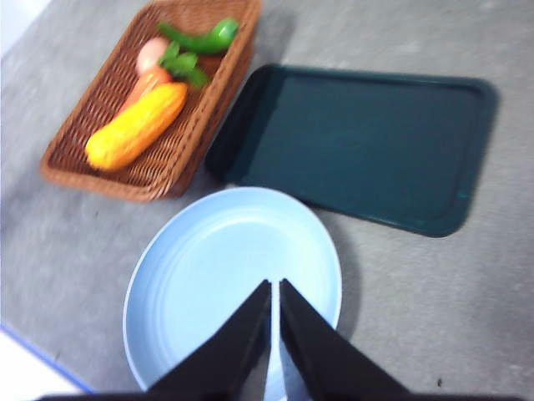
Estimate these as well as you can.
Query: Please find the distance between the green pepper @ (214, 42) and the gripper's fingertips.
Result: About 38.0 cm
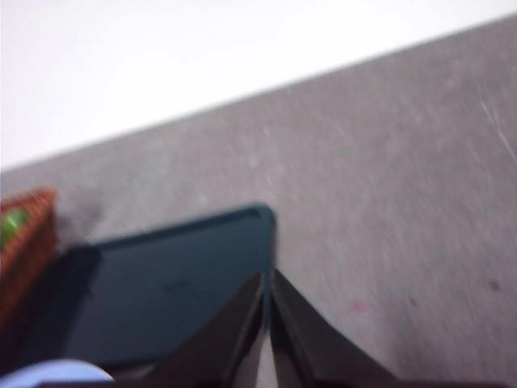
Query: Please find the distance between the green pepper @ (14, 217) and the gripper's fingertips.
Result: About 38.7 cm
